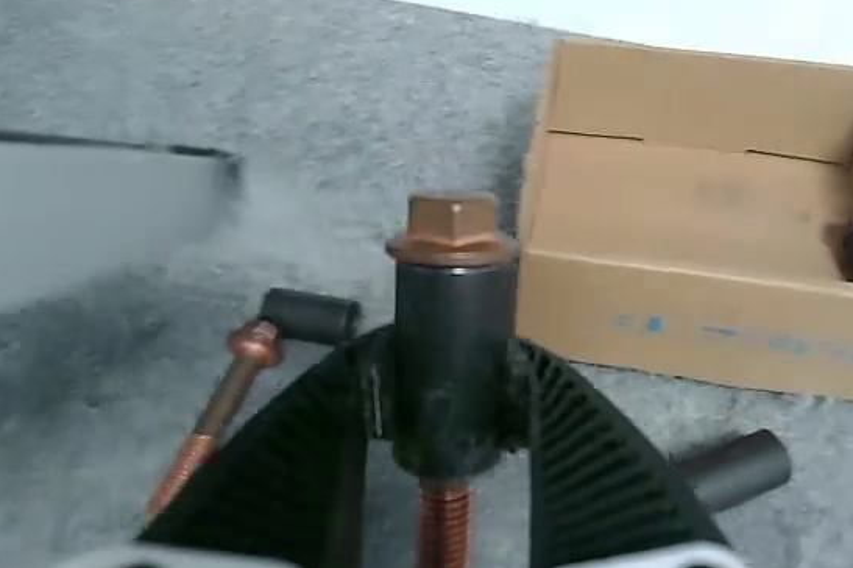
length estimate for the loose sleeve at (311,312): 4 cm
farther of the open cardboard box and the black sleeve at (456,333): The open cardboard box
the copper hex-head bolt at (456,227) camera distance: 10 cm
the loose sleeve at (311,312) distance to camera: 26 cm
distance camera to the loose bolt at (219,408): 23 cm
